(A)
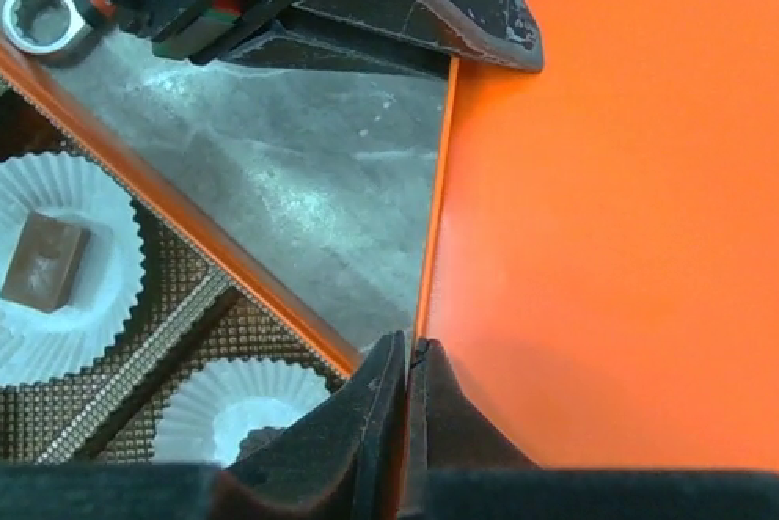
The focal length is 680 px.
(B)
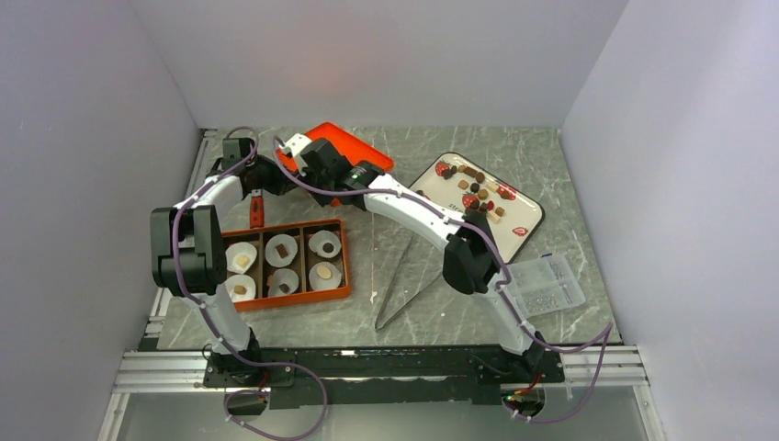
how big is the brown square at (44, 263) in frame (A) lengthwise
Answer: I'd put the brown square at (44, 263) in frame (A) at 3.5 centimetres.
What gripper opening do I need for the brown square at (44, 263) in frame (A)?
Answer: That'd be about 2.4 centimetres.
